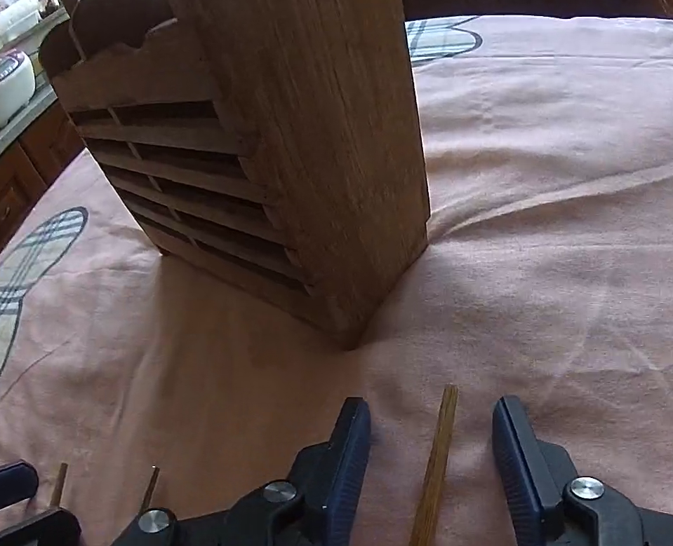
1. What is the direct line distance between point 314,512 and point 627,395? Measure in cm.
9.2 cm
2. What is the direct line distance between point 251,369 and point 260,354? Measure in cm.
0.6 cm
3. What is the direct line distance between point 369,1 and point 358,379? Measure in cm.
11.1 cm
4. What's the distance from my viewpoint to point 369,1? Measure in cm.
9.8 cm
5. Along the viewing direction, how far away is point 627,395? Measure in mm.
99 mm
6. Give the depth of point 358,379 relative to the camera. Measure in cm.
13.5 cm
